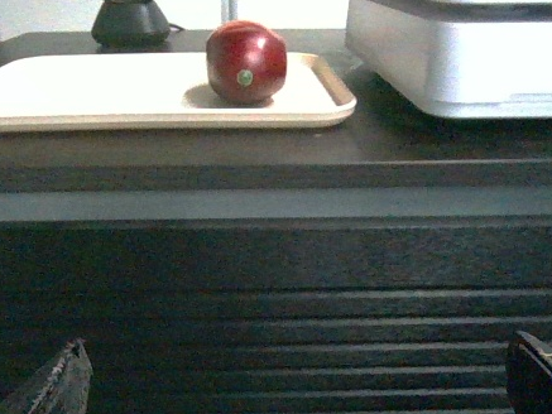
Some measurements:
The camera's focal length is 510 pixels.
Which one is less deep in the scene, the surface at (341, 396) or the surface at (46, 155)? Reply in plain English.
Going with the surface at (46, 155).
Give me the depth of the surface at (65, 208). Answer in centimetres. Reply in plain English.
29.7 cm from the camera.
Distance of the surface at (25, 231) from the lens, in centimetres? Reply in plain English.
Its depth is about 29.4 cm.
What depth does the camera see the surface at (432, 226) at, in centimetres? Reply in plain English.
The surface at (432, 226) sits about 30.7 cm away.
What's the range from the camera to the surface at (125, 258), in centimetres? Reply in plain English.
The camera is 30.2 cm from the surface at (125, 258).
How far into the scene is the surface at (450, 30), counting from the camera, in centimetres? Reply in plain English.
Maybe 29.9 cm.
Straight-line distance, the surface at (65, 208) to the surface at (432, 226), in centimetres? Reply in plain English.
Approximately 21.8 cm.
